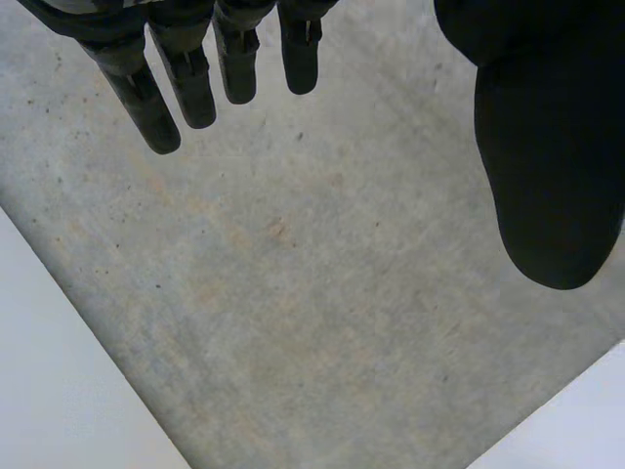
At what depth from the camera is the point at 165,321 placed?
0.584 meters

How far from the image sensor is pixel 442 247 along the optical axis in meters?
0.528

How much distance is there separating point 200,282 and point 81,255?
0.686 feet

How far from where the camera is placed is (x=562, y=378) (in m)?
0.495

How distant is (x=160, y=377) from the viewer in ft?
1.904

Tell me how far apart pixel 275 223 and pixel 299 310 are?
0.430 feet

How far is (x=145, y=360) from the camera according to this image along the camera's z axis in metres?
0.586

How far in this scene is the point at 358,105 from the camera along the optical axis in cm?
55.7

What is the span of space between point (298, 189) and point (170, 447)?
16.43 inches

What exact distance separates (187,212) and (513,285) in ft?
1.568

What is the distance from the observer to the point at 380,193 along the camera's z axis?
0.545m

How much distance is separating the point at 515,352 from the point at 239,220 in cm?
42.4

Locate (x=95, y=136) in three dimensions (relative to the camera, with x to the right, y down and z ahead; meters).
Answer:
(-0.355, -0.165, 0.619)

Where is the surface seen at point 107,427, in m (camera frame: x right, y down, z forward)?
(-0.266, 0.245, 0.491)

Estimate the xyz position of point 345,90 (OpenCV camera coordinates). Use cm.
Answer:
(4.7, -21.6, 56.1)

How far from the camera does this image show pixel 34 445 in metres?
0.408

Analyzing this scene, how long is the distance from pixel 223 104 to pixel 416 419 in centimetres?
53.8

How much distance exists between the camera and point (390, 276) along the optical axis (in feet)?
1.761
